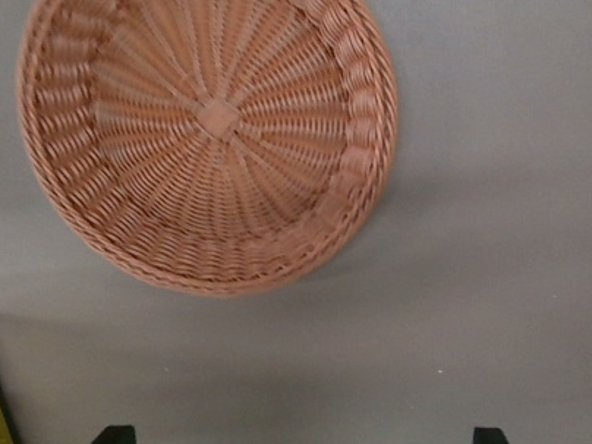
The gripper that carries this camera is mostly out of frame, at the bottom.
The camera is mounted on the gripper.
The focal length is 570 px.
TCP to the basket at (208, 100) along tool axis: 0.341 metres
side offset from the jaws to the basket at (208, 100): 0.106 metres left
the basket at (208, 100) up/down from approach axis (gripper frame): 0.127 metres up
